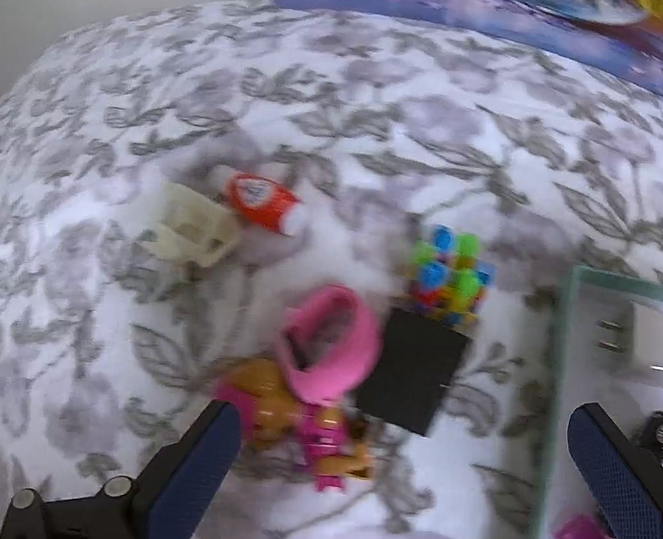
Need depth of pixel (144, 220) from the camera. Round it.

Roughly 10 in from the viewpoint.

Checking: how far is pixel (181, 450) from my camera right now? Round it.

The depth is 3 in.

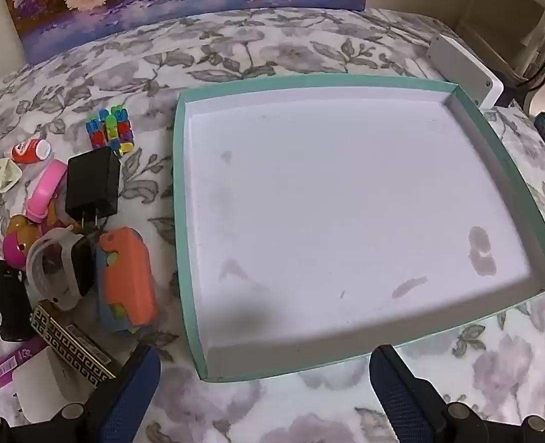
Need depth of pixel (339, 331) from the camera. Round it.

Roughly 7 in from the viewpoint.

Checking: how far is pixel (333, 12) from my camera right now? Round it.

The depth is 16 in.

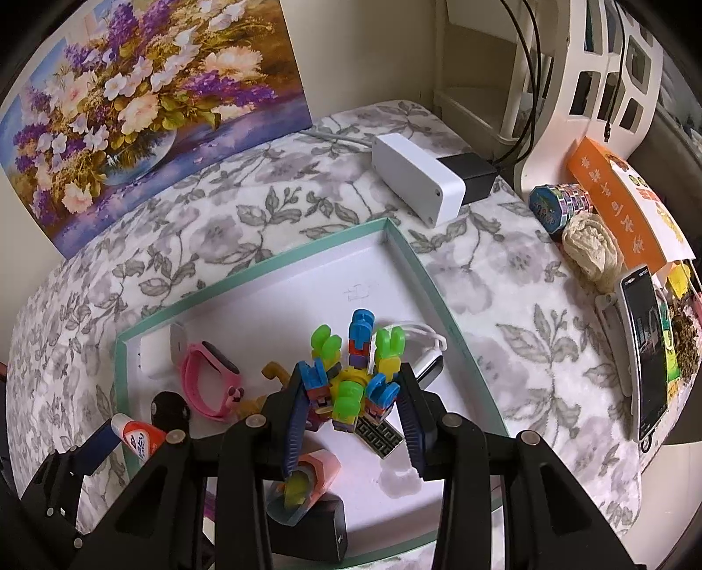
Need depth of pixel (310, 174) from the camera. Round it.

Roughly 11 in from the viewpoint.

Checking: how far is pixel (435, 489) from my camera right now? Round it.

The depth is 6 in.

